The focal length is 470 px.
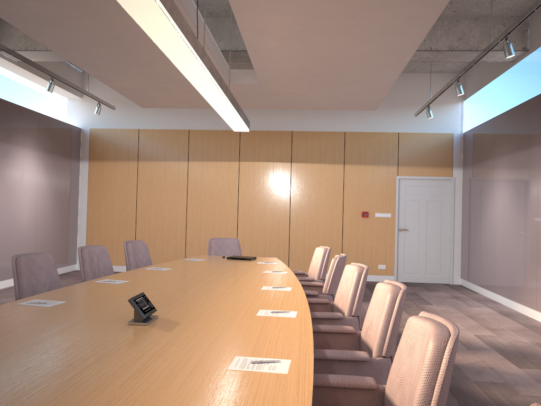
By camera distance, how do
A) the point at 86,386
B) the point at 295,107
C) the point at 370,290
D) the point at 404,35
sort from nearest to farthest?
the point at 86,386, the point at 404,35, the point at 295,107, the point at 370,290

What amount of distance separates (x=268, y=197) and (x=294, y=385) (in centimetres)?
811

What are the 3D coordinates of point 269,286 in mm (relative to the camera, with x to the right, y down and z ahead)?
(-6, 677, 3788)

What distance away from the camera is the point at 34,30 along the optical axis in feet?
15.3

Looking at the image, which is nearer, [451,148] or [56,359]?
[56,359]

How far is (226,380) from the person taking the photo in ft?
5.50

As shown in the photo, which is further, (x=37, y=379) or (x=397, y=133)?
(x=397, y=133)

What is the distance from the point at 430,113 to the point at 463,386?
4.91 metres

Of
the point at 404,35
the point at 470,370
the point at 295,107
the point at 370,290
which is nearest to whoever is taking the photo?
the point at 470,370

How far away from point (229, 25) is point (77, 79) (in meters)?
4.46

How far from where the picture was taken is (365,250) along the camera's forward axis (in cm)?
954

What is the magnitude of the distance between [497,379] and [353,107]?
15.8 feet

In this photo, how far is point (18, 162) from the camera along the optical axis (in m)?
7.91

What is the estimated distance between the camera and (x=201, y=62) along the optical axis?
3351 mm

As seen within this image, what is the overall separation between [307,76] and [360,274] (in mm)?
3271

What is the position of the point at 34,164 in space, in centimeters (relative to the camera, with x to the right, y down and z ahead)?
(-423, -70, 839)

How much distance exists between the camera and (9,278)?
7756 millimetres

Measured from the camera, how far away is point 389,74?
579 cm

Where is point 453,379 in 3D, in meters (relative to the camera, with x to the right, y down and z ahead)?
(1.52, 1.47, 3.90)

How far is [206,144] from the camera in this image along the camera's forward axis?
984cm

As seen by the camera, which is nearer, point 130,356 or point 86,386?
point 86,386

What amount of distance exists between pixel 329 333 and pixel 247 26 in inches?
115

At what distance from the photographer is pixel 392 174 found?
375 inches
